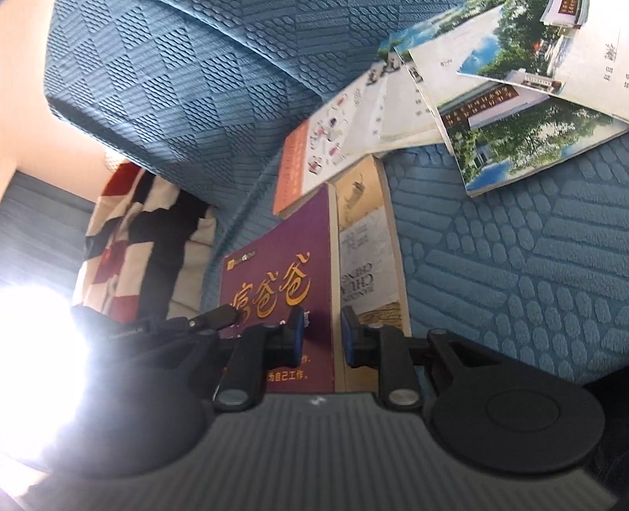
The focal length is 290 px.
Between pixel (443, 88) and pixel (128, 265), the one more in the foreground is pixel (443, 88).
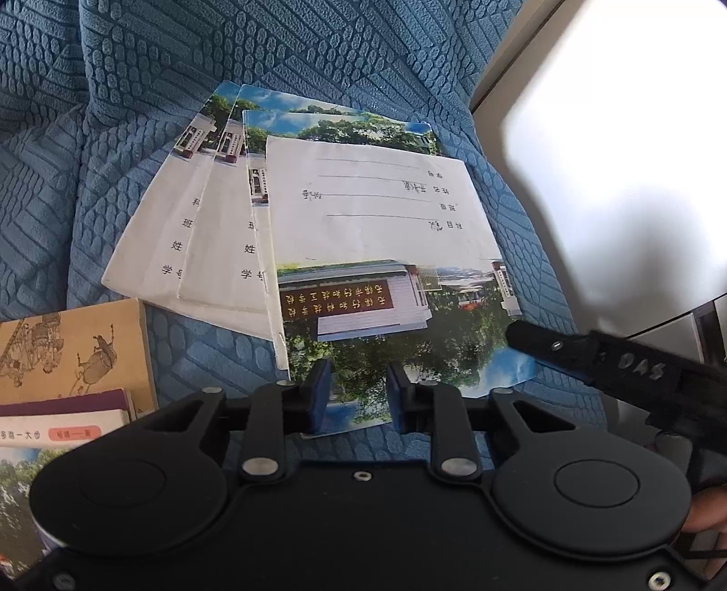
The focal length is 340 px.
Between pixel (577, 391) and pixel (192, 162), the one more in the foreground is pixel (192, 162).
